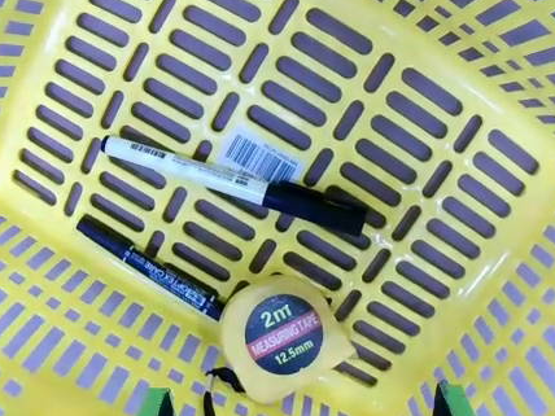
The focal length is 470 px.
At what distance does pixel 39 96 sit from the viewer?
23.5cm

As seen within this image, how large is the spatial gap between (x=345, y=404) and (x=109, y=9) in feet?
0.84

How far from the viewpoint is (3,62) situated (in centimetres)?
20.6

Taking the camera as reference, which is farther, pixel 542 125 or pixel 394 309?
pixel 394 309

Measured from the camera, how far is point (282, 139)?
0.23 metres

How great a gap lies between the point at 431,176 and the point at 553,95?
0.08m

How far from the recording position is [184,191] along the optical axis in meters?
0.24

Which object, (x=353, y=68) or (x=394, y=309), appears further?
(x=394, y=309)

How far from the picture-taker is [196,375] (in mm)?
223

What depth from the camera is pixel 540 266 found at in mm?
204

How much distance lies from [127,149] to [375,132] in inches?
4.82

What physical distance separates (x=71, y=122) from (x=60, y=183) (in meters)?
0.04

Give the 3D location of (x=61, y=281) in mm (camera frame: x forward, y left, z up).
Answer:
(227, 113, -37)

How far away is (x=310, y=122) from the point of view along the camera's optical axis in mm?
227

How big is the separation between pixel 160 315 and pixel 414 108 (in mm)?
172

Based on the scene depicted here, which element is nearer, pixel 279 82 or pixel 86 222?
pixel 279 82

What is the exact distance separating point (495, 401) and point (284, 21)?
8.08 inches

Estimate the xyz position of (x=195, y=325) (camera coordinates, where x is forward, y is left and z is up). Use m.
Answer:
(0.254, 0.046, -0.065)

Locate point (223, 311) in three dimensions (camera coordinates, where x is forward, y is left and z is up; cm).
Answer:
(22.6, 2.7, -5.1)

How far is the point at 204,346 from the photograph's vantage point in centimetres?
24.5

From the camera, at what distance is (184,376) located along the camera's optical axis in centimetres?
21.9
